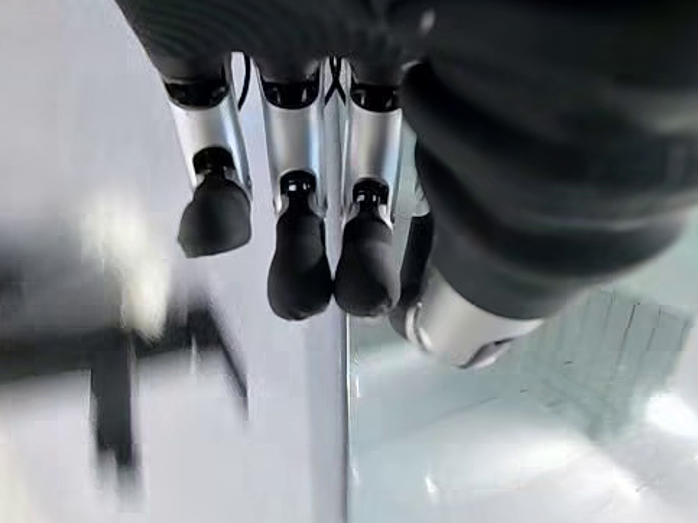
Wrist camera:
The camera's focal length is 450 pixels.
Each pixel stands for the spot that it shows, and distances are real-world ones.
Distance between the spot at pixel (59,374) and the spot at pixel (633,228) please
Round it. Use a full sentence.

The actual distance between the spot at pixel (59,374) and the spot at pixel (633,228) is close to 32 cm.

Measure how far the spot at pixel (52,372) and the spot at pixel (505,7) are from each other. Round it. Use a full sentence.

The estimated distance from the spot at pixel (505,7) to the spot at pixel (52,372) is 33 cm.

Compute the depth of the spot at pixel (506,314) in camera coordinates. Round it. Use a full sentence.

The z-distance from the camera to the spot at pixel (506,314) is 9 cm.

So is the spot at pixel (549,282) further from the camera than 3.4 cm, would you say?

Yes.

How far does the camera sit from the spot at pixel (606,214)? Round it. Use a full sentence.

The z-distance from the camera to the spot at pixel (606,214) is 6 cm.

From where this photo was taken, how far away is the spot at pixel (59,374)? Round it. Use a full sentence.

The z-distance from the camera to the spot at pixel (59,374) is 29 cm.

